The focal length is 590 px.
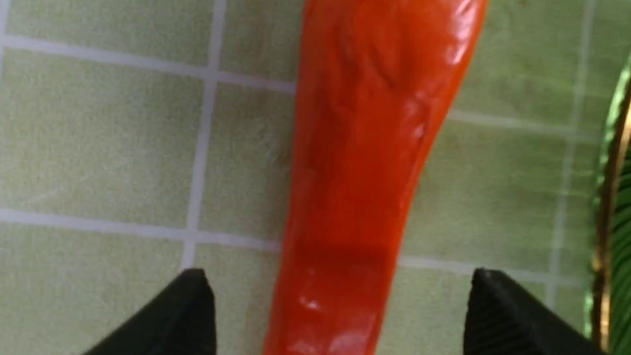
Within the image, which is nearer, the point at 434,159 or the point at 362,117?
the point at 362,117

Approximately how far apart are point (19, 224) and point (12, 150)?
1.7cm

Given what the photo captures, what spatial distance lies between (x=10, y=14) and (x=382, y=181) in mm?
90

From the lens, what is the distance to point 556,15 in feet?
0.498

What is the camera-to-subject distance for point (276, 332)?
0.132m

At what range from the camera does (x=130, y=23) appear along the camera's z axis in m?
0.136

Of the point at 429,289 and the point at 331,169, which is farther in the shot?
the point at 429,289

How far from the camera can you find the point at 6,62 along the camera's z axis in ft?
0.437

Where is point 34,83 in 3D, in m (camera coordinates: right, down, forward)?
(-0.063, -0.021, 0.134)

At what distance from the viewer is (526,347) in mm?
88

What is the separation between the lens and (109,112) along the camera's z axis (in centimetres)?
13.7

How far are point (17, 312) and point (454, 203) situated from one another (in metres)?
0.106

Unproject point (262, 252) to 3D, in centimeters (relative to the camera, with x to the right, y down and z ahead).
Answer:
(-1.3, 1.8, 14.3)

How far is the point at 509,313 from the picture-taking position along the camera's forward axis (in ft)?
0.311

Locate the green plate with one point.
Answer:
(621, 151)

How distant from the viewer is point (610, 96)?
0.155 m

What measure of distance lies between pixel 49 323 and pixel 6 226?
0.024 meters
